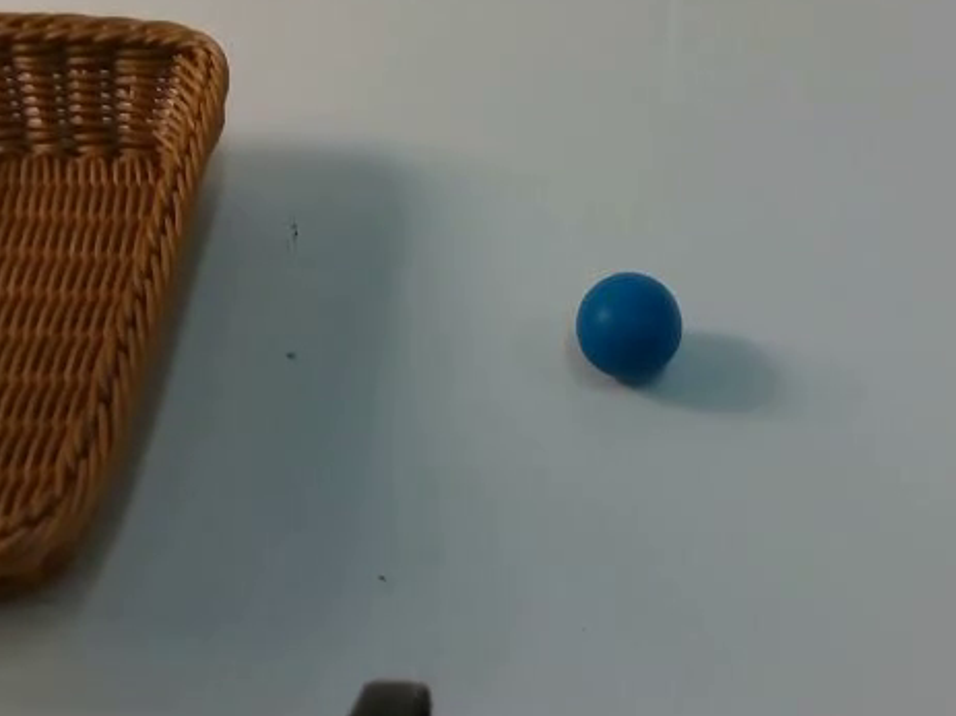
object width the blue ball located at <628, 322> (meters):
0.040
